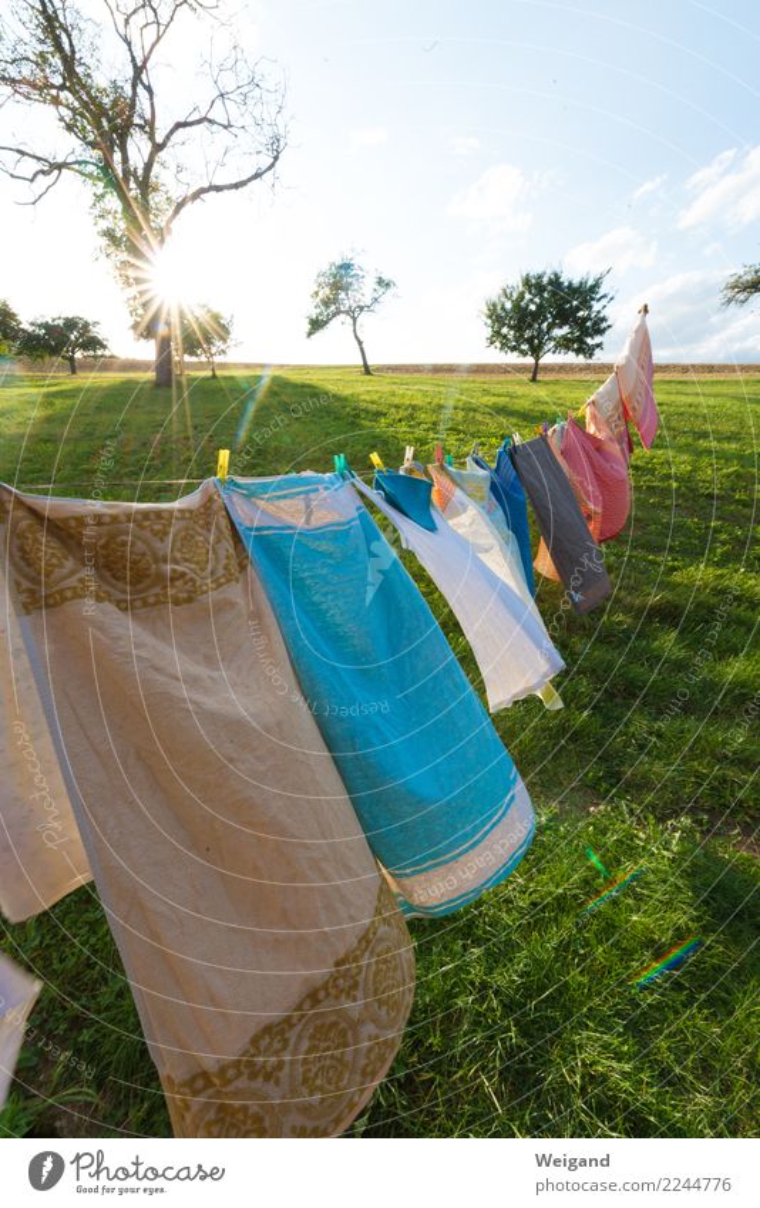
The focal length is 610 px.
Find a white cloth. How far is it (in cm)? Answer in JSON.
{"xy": [480, 609], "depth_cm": 147.3}
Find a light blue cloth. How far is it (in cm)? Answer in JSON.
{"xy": [383, 692], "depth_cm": 117.5}
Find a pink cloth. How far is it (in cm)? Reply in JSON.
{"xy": [626, 396], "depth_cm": 265.3}
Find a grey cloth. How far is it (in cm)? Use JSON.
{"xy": [562, 524], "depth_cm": 219.8}
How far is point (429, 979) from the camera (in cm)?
139.7
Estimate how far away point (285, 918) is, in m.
0.991
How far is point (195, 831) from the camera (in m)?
0.970
